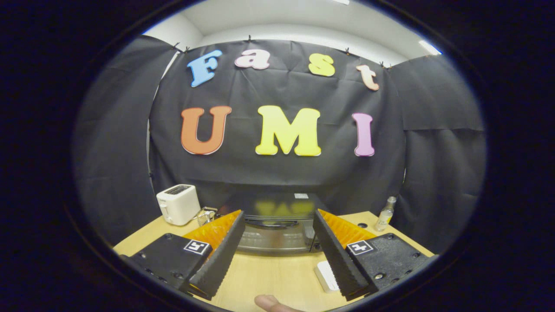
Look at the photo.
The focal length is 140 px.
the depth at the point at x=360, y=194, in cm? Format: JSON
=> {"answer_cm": 75.9}
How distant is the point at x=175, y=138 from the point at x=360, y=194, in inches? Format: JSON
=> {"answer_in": 47.9}
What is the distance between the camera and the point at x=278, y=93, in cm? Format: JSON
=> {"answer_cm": 71.2}
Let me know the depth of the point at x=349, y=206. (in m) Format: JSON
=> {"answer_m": 0.759}
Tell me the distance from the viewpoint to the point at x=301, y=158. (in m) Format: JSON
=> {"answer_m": 0.726}
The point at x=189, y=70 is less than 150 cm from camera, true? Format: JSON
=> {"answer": true}
